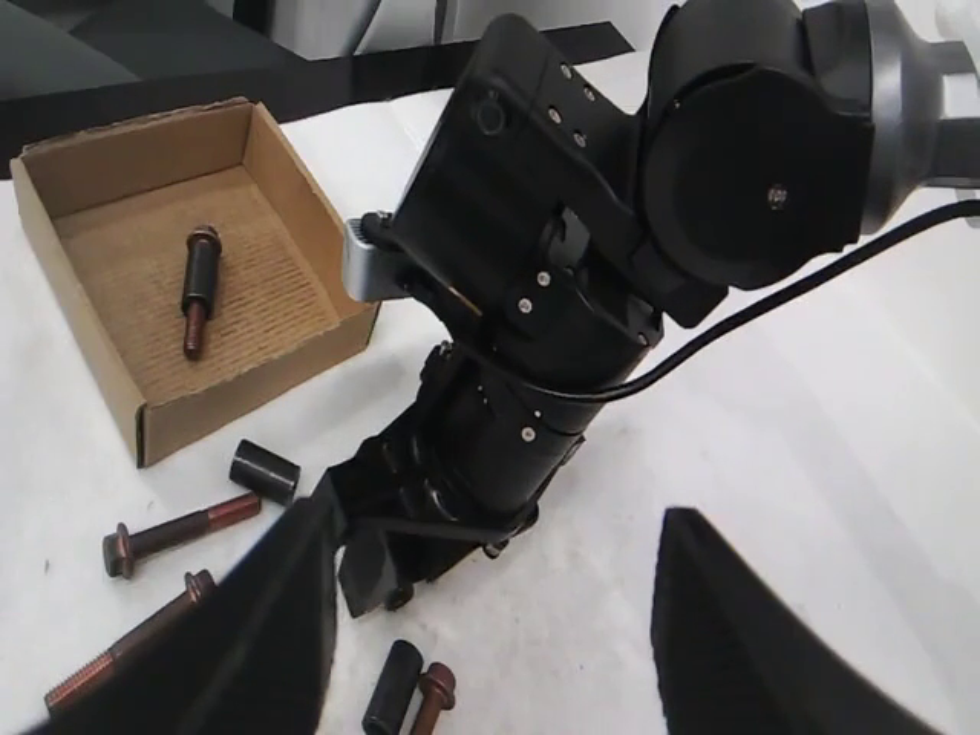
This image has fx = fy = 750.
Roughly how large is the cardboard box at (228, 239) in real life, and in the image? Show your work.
Actual size ~ 14.4 cm
Edges: (66, 317), (322, 195)
Size in the image = sqrt((322 - 66)**2 + (317 - 195)**2) = 284 px
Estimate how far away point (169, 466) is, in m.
0.347
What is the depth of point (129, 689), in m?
0.074
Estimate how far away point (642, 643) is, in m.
0.365
